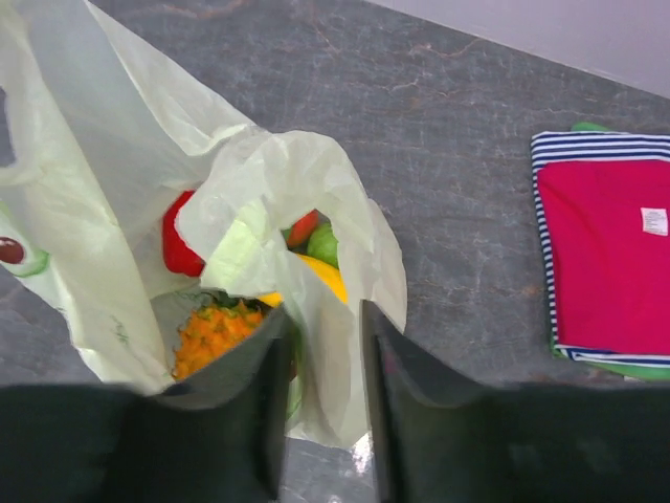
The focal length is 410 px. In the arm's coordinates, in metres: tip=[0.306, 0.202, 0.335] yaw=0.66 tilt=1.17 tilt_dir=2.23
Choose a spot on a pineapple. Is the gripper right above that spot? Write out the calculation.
Pineapple: pixel (215, 331)
Going straight down, the gripper lands at: (329, 359)
Offset right in the picture ≈ -0.103 m
Offset up in the picture ≈ 0.019 m
Picture right, in the arm's axes = (cos(yaw), sin(yaw)) = (cos(0.66), sin(0.66)) = (0.790, 0.613)
Picture up, in the arm's axes = (-sin(yaw), cos(yaw)) = (-0.613, 0.790)
Move = offset right * picture right + offset up * picture up = -0.103 * (0.790, 0.613) + 0.019 * (-0.613, 0.790) = (-0.093, -0.048) m
Target = tip + move = (0.306, 0.202) + (-0.093, -0.048) = (0.213, 0.154) m
Distance to move = sqrt((-0.093)^2 + (-0.048)^2) = 0.105 m
Lined up (within 0.02 m)? 0.105 >= 0.02, so no
